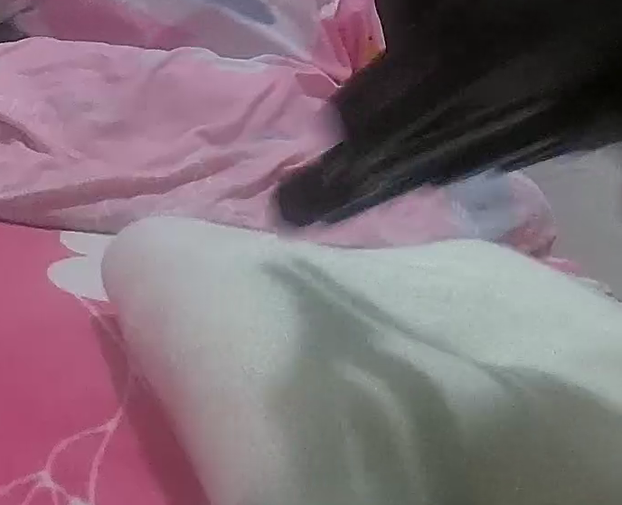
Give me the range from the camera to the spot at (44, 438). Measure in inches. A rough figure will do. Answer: 9 in
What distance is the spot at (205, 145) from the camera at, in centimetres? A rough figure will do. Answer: 65 cm
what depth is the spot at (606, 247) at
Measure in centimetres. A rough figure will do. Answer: 166 cm
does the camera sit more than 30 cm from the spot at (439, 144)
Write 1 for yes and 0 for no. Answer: 0
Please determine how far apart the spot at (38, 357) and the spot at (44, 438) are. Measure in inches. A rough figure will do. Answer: 3 in
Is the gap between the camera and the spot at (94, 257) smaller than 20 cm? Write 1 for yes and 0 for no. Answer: 0
